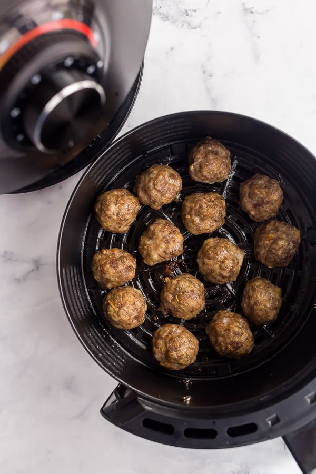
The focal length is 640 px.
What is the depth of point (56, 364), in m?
0.553
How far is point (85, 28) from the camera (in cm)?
37.2
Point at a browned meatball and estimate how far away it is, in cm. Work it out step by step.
Location: (174, 347)
Edge pixels: (155, 332), (194, 361)
Apparent span = √((194 - 155)² + (361 - 332)²) = 49 px
True span ≈ 3.9 cm
Depth = focal length × true span / apparent span = 640 × 3.9 / 49 = 50.9 cm
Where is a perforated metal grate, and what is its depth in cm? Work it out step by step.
Location: (188, 263)
Edge pixels: (155, 152), (248, 367)
Apparent span = √((248 - 155)² + (367 - 152)²) = 234 px
True span ≈ 19.8 cm
Depth = focal length × true span / apparent span = 640 × 19.8 / 234 = 54.2 cm
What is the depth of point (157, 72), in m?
0.551
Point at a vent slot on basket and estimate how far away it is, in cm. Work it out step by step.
Location: (158, 426)
Edge pixels: (141, 421), (174, 431)
Apparent span = √((174 - 141)² + (431 - 421)²) = 34 px
True span ≈ 2.5 cm
Depth = focal length × true span / apparent span = 640 × 2.5 / 34 = 47.1 cm
